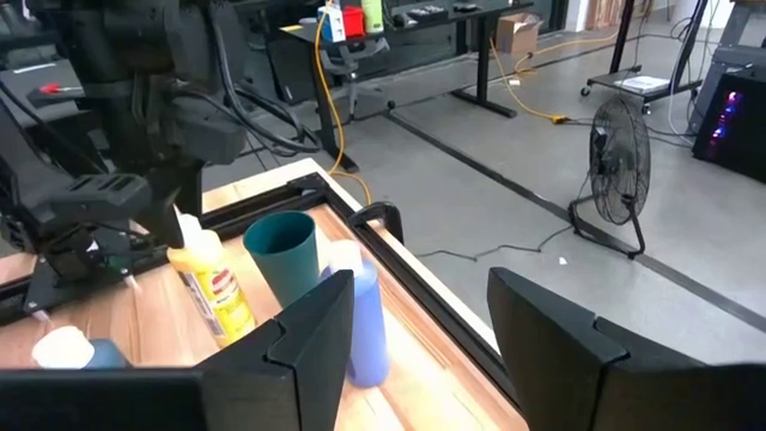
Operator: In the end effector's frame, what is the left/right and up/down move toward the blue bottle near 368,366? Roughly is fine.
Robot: left by 3 cm / down by 21 cm
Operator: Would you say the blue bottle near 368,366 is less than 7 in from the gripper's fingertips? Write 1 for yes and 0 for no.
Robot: 0
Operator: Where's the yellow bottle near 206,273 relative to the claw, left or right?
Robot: left
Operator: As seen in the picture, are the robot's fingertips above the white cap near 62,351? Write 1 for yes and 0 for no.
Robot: 1
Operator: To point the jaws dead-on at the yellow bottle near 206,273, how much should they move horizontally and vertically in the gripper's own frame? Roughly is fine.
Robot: left by 19 cm / down by 13 cm
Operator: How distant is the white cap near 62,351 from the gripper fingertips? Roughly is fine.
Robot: 29 cm
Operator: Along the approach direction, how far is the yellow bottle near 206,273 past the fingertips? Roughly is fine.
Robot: 24 cm
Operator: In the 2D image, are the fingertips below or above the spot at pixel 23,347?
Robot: above
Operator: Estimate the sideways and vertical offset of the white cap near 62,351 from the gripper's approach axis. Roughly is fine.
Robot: left by 23 cm / down by 12 cm
